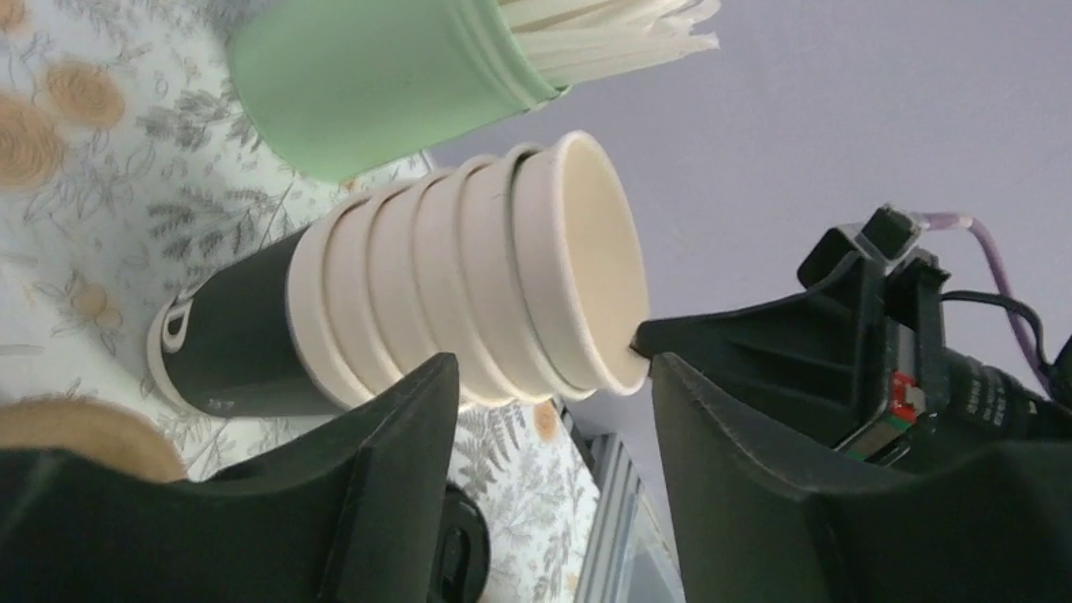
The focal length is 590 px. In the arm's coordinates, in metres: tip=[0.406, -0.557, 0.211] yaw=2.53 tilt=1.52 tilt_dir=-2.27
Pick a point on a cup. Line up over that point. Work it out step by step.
Cup: pixel (380, 66)
Where the gripper would land: (111, 457)
Error right in the picture ≈ -0.003 m
Error up in the picture ≈ 0.177 m
Picture right, in the arm's axes = (cos(yaw), sin(yaw)) = (cos(2.53), sin(2.53)) = (-0.819, 0.574)
Picture up, in the arm's axes = (-sin(yaw), cos(yaw)) = (-0.574, -0.819)
Move = error right · picture right + error up · picture up = -0.003 · (-0.819, 0.574) + 0.177 · (-0.574, -0.819) = (-0.099, -0.147) m
New position = tip + move = (0.406, -0.557) + (-0.099, -0.147) = (0.307, -0.704) m
Length of the move = √((-0.099)² + (-0.147)²) = 0.177 m
Lined up to begin with (within 0.02 m)? 0.177 ≥ 0.02, so no
